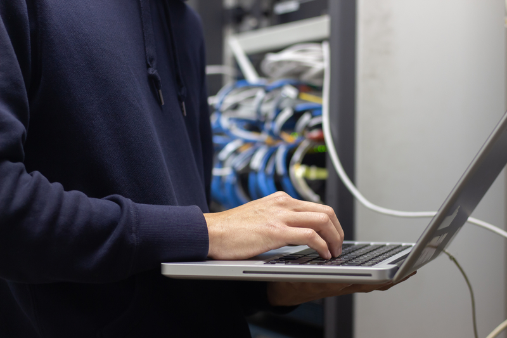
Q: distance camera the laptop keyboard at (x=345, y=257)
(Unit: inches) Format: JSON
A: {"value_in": 23.1}
